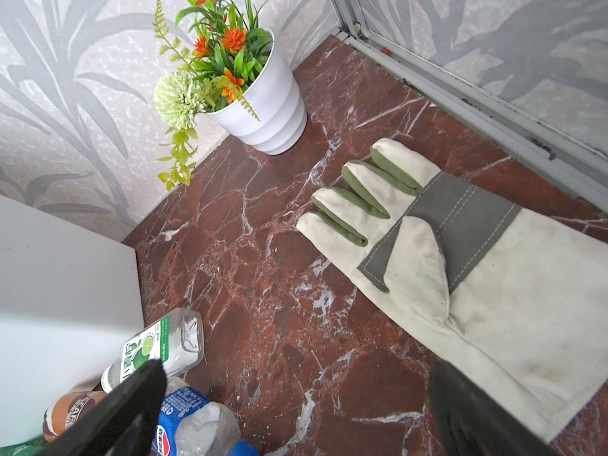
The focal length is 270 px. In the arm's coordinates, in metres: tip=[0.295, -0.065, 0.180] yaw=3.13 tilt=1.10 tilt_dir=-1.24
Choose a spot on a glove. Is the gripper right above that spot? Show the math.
Glove: pixel (527, 302)
Spot straight below the gripper: (405, 380)
Error right in the picture ≈ 0.096 m
Error up in the picture ≈ 0.045 m
Picture right, in the arm's axes = (cos(yaw), sin(yaw)) = (cos(3.13), sin(3.13)) = (-1.000, 0.012)
Picture up, in the arm's axes = (-sin(yaw), cos(yaw)) = (-0.012, -1.000)
Move = error right * picture right + error up * picture up = 0.096 * (-1.000, 0.012) + 0.045 * (-0.012, -1.000) = (-0.097, -0.044) m
New position = tip + move = (0.295, -0.065) + (-0.097, -0.044) = (0.198, -0.109) m
Length of the move = sqrt((-0.097)^2 + (-0.044)^2) = 0.107 m
Lined up (within 0.02 m)? 0.107 >= 0.02, so no
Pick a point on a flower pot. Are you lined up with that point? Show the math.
Flower pot: pixel (275, 99)
Spot straight below the gripper: (405, 380)
Error right in the picture ≈ -0.077 m
Error up in the picture ≈ 0.285 m
Picture right, in the arm's axes = (cos(yaw), sin(yaw)) = (cos(3.13), sin(3.13)) = (-1.000, 0.012)
Picture up, in the arm's axes = (-sin(yaw), cos(yaw)) = (-0.012, -1.000)
Move = error right * picture right + error up * picture up = -0.077 * (-1.000, 0.012) + 0.285 * (-0.012, -1.000) = (0.074, -0.286) m
New position = tip + move = (0.295, -0.065) + (0.074, -0.286) = (0.369, -0.351) m
Length of the move = sqrt(0.074^2 + (-0.286)^2) = 0.295 m
Lined up (within 0.02 m)? 0.295 >= 0.02, so no
